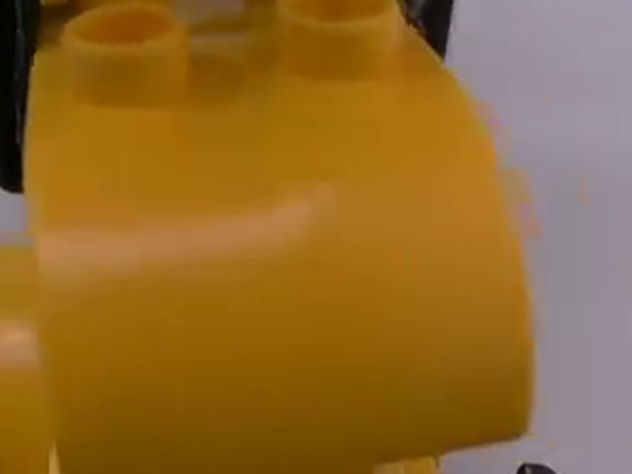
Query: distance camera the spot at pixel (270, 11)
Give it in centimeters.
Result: 7.8 cm
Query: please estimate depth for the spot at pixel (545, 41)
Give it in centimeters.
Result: 20.4 cm
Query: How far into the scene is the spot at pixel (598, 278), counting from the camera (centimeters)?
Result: 15.0 cm
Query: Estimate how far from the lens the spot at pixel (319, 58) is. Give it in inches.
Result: 2.5 in
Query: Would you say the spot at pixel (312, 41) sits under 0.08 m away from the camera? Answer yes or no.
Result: Yes
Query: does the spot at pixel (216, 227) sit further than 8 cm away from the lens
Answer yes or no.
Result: No
